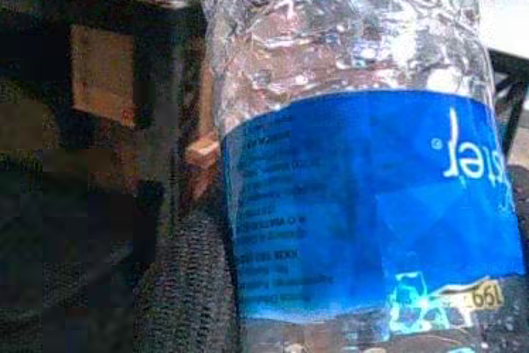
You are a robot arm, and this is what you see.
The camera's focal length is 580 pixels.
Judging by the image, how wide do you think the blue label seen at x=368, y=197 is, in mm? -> 26
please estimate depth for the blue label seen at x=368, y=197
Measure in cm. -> 6.8
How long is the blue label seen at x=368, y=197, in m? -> 0.038
